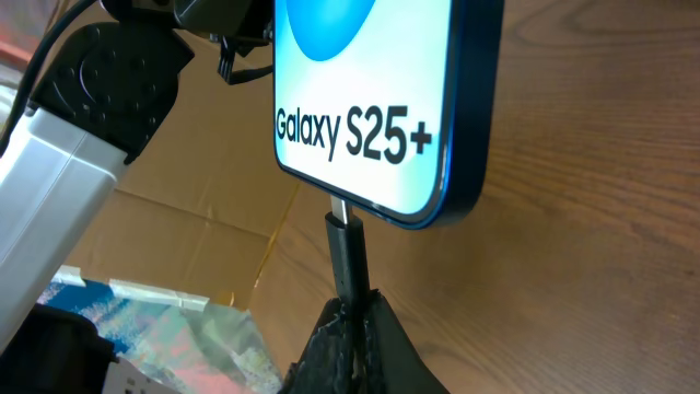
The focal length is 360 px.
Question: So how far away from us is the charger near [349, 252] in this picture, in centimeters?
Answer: Approximately 8.8 cm.

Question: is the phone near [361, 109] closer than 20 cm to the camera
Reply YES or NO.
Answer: YES.

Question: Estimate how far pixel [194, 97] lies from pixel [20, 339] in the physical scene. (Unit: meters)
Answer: Approximately 0.667 m.

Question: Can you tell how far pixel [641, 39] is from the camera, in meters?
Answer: Approximately 0.368 m.

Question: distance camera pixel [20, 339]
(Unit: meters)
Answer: Approximately 0.267 m.

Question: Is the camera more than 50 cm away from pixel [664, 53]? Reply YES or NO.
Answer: NO.

